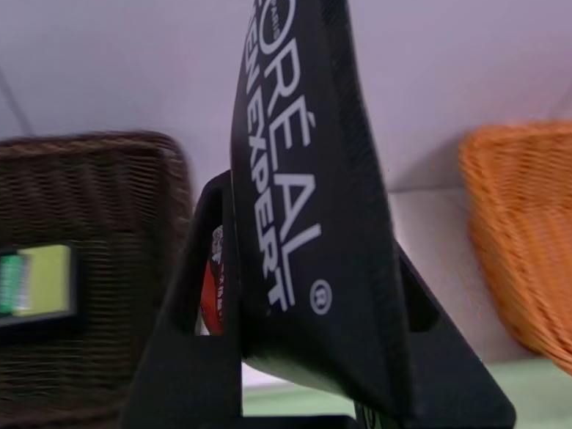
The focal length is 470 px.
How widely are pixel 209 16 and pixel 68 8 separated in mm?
78

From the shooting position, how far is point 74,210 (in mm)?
366

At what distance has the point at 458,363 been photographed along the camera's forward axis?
84 mm

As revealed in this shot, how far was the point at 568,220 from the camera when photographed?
448mm

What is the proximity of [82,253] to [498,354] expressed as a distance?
342mm

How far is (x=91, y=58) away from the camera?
0.906ft

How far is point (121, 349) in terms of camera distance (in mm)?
345

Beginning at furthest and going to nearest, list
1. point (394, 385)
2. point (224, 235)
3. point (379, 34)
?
point (379, 34) → point (224, 235) → point (394, 385)

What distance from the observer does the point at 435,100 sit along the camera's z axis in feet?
1.177

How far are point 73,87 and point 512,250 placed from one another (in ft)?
1.015

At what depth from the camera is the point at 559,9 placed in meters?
0.309

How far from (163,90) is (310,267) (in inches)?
10.52

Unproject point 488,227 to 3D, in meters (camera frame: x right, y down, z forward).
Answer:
(0.142, 0.009, 0.345)

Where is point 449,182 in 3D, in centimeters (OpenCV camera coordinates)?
(15.1, -3.0, 45.3)

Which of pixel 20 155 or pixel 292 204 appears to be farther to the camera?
pixel 20 155

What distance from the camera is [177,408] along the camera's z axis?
0.075 metres

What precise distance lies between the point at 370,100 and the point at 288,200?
29.1 centimetres

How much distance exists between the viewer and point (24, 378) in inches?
12.95

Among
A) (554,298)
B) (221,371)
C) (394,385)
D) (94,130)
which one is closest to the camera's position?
(394,385)

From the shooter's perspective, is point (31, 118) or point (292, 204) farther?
point (31, 118)

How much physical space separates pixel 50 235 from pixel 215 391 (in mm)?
355

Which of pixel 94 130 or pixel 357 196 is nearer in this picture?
pixel 357 196

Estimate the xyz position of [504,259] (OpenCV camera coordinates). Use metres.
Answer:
(0.146, 0.030, 0.330)
